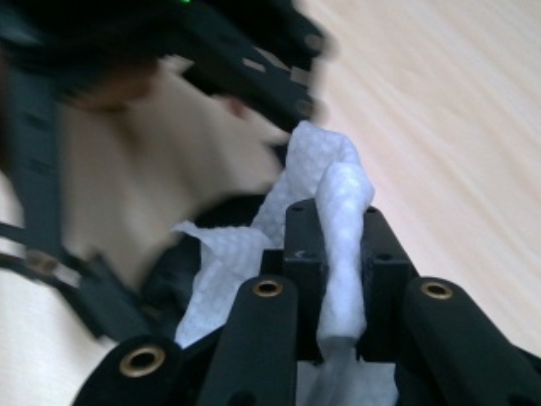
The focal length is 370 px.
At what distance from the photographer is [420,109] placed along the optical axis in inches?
8.23

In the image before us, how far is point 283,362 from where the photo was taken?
0.169ft

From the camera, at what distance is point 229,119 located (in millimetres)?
189

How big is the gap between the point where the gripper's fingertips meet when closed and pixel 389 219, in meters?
0.07

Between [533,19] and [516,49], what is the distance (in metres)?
0.06

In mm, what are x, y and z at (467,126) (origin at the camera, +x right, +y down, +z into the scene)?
(115, -45, 206)

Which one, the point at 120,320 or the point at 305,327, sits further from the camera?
the point at 120,320

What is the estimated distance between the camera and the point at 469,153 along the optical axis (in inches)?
7.65

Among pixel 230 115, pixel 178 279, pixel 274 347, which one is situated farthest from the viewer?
pixel 230 115

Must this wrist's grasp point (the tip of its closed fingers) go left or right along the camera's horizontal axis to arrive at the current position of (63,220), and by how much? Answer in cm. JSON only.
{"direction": "left", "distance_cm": 6.5}

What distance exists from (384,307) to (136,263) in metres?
0.10

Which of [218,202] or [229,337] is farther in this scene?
[218,202]

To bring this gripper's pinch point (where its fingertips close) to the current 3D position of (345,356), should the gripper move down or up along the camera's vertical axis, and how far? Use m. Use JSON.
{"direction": "down", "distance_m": 0.024}

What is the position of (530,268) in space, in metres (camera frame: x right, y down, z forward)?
(0.118, 0.030, 0.159)

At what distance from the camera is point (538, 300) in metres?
0.15

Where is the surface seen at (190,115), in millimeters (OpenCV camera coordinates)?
(-40, -44, 188)

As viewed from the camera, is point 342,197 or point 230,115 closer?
point 342,197

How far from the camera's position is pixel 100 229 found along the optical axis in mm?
151

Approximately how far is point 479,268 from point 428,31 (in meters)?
0.18

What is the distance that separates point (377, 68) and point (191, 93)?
0.12 meters

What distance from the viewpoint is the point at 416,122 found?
20.3cm

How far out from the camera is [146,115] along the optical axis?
0.606ft

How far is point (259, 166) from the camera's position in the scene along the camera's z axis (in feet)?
0.57

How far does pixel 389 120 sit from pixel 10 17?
171 millimetres

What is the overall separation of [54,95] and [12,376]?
0.09m

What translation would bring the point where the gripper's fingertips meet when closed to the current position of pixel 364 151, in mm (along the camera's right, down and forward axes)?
(32, -33, 75)

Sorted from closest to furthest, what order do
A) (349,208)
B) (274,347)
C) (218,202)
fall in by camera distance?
(274,347)
(349,208)
(218,202)
